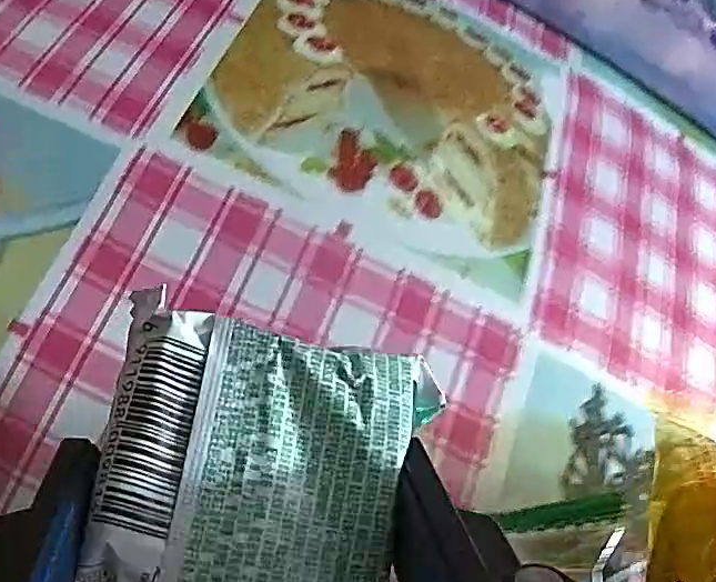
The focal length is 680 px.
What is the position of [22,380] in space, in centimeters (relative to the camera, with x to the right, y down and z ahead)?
(-7.8, 2.1, 14.5)

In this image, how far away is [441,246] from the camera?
0.20 meters

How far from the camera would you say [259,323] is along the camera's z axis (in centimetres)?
17.1

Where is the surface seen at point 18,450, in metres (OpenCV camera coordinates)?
(-0.076, 0.037, 0.139)

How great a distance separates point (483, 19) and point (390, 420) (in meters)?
0.19

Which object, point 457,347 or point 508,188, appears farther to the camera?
point 508,188

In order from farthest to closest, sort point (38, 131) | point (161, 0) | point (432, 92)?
point (432, 92) → point (161, 0) → point (38, 131)

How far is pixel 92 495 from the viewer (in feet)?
0.32

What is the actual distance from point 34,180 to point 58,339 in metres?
0.05

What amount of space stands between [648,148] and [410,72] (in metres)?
0.10

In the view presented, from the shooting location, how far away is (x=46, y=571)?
7.6cm

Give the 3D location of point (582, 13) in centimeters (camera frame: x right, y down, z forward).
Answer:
(9.6, -11.1, 25.3)

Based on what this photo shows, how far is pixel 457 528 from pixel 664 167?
209mm

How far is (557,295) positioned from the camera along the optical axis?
0.21 meters

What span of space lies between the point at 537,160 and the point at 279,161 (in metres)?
0.09

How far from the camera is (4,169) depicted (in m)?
0.16

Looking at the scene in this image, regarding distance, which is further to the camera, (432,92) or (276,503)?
(432,92)

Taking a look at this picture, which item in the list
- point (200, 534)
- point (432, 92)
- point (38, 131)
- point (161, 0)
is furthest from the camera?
point (432, 92)

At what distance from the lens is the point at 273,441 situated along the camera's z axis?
0.346 ft

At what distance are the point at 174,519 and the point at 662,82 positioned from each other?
0.862 ft

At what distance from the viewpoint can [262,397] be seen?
0.354 ft

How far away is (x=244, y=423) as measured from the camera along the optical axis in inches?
4.15

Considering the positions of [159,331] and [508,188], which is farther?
[508,188]
